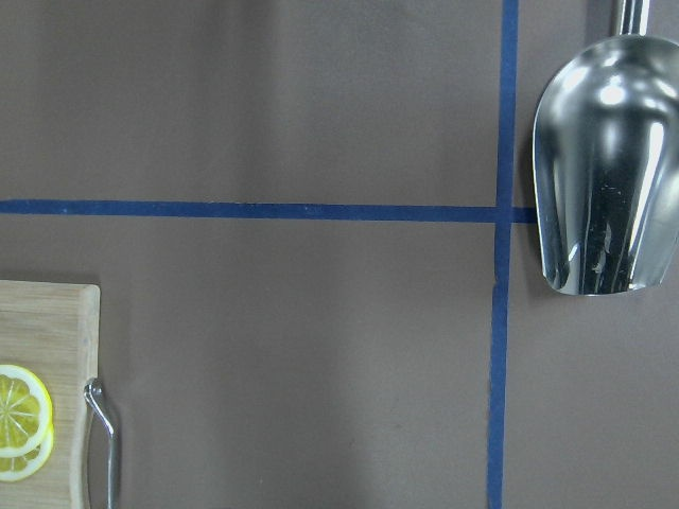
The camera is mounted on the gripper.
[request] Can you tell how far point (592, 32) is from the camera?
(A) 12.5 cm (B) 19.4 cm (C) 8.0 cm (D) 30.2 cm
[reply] D
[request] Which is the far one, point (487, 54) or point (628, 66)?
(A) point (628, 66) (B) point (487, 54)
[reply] B
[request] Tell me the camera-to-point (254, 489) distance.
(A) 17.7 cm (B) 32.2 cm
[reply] B
